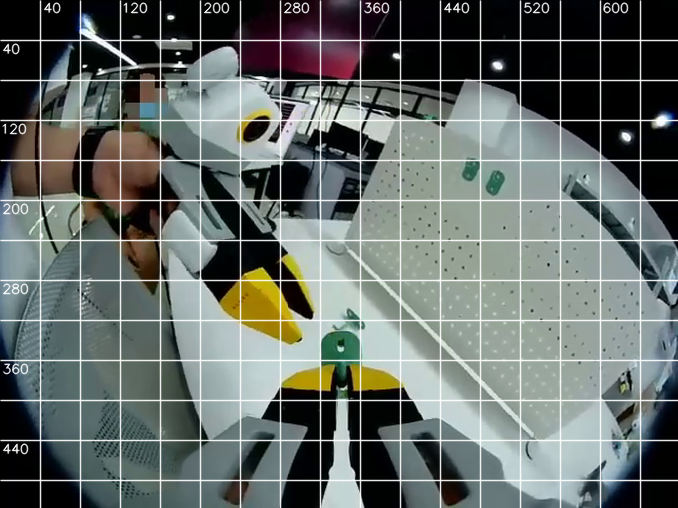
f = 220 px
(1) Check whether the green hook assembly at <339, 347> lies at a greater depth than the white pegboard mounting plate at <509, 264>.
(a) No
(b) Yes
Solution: (a)
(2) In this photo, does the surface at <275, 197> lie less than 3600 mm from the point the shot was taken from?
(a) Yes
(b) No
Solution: (a)
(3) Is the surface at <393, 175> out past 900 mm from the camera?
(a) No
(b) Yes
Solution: (a)
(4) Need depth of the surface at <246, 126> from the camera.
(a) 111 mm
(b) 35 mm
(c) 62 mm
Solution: (a)
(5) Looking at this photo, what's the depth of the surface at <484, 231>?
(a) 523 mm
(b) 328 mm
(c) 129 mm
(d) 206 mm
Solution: (b)
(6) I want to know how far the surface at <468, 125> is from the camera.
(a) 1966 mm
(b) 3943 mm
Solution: (a)
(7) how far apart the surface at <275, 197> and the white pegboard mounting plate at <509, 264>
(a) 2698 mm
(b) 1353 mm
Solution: (a)
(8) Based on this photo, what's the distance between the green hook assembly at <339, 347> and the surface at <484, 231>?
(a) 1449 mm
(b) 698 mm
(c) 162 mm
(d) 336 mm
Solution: (d)
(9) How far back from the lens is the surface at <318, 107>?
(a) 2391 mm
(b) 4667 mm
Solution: (b)
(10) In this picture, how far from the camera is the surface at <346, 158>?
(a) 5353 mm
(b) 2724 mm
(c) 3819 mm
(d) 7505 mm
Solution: (b)
